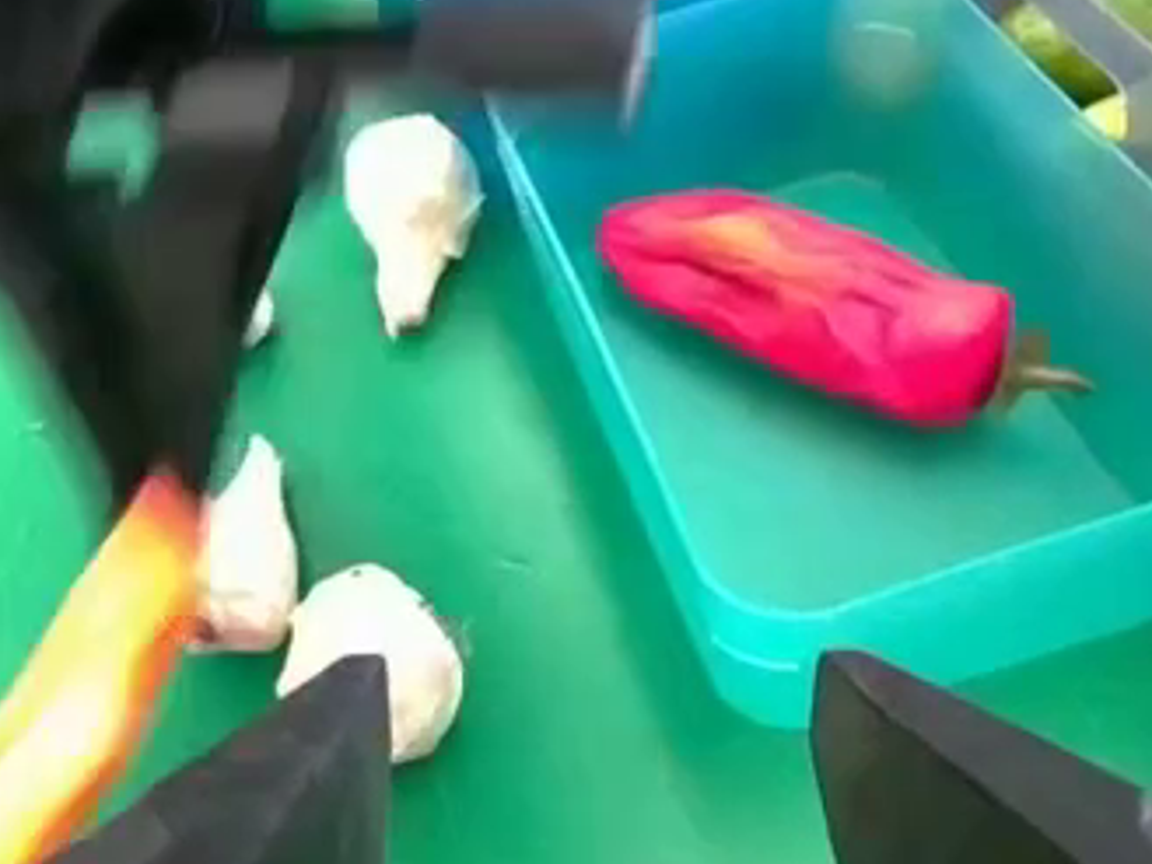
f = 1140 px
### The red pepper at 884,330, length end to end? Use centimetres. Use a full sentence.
The object referred to as the red pepper at 884,330 is roughly 12.2 centimetres long.

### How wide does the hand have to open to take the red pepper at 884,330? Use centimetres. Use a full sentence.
The red pepper at 884,330 is approximately 3.9 centimetres in width.

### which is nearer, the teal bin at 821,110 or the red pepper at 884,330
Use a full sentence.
For the teal bin at 821,110 versus the red pepper at 884,330, closer to the camera is the red pepper.

